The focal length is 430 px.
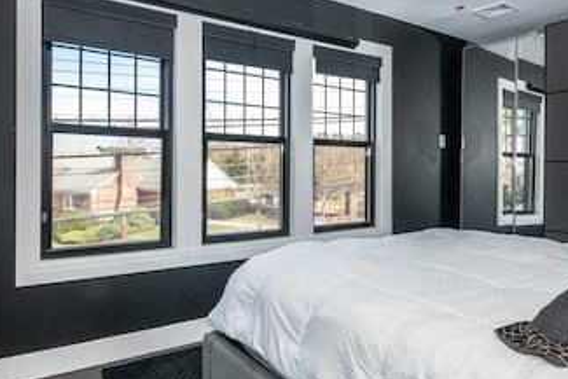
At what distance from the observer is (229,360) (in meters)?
2.13

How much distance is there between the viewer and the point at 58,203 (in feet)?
9.30

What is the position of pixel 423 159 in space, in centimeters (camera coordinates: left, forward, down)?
(-151, 462, -33)

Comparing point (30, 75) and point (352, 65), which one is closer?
point (30, 75)

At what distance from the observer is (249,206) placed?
362cm

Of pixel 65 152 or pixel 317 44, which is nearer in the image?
pixel 65 152

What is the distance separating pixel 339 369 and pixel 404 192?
10.6 feet

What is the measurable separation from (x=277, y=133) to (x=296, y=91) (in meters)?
0.39

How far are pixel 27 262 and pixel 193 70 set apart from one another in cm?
164

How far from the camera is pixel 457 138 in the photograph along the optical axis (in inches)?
193

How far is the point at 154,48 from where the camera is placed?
2.99 m

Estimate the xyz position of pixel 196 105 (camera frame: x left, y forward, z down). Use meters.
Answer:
(0.64, 3.18, -0.62)

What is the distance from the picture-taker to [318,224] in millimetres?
3964

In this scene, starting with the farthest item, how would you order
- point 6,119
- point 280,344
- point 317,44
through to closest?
point 317,44
point 6,119
point 280,344

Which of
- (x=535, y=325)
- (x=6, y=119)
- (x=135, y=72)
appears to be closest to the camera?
(x=535, y=325)

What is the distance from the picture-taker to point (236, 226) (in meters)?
3.55

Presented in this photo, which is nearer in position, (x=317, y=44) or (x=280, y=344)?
(x=280, y=344)

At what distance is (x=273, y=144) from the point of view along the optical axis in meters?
3.69

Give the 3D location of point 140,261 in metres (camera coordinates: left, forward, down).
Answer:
(0.97, 2.99, 0.48)

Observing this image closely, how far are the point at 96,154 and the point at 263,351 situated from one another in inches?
72.8

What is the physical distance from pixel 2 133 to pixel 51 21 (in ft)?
2.43

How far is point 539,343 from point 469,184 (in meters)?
4.07

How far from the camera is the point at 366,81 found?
164 inches
